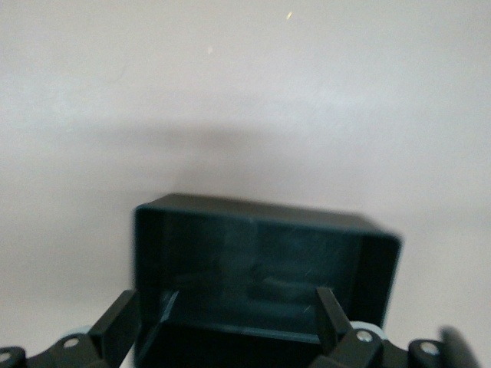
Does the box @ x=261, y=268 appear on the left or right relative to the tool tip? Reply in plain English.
Measured against the claw, the box @ x=261, y=268 lies right.
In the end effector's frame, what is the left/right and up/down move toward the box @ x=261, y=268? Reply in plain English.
To line the gripper up with the box @ x=261, y=268 in its own frame, it should move 4 centimetres to the right and 11 centimetres down.
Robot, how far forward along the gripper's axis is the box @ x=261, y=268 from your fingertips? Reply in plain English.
Counting only the direction the gripper points, the box @ x=261, y=268 is ahead of the jaw tips by 29 centimetres.
